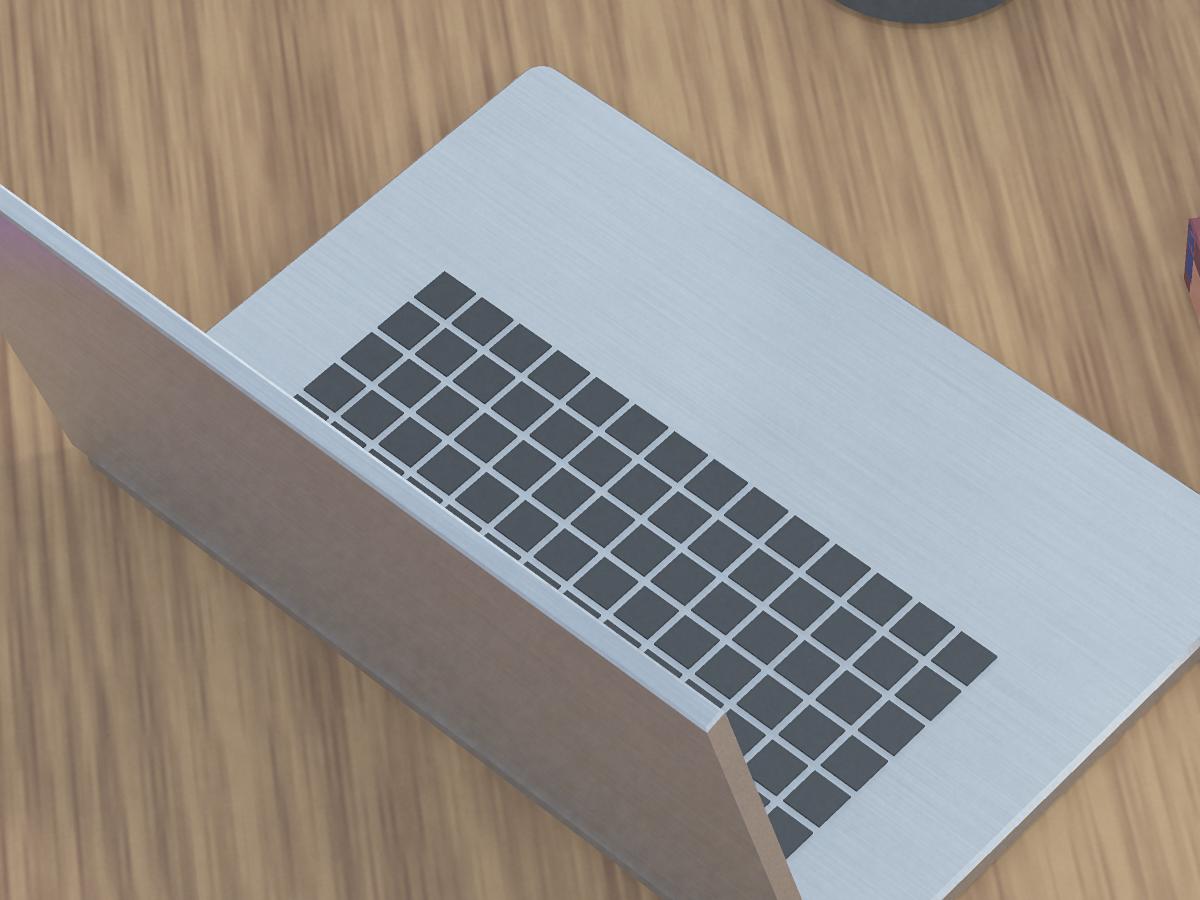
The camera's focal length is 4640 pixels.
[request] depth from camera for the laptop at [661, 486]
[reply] approx. 163 centimeters
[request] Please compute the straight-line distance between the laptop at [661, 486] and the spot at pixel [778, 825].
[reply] approx. 15 centimeters
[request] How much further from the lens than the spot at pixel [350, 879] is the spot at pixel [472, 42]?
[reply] approx. 23 centimeters
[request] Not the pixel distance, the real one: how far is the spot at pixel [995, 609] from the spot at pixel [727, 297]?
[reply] approx. 17 centimeters
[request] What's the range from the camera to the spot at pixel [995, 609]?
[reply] approx. 159 centimeters
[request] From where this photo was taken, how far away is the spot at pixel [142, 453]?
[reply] approx. 158 centimeters
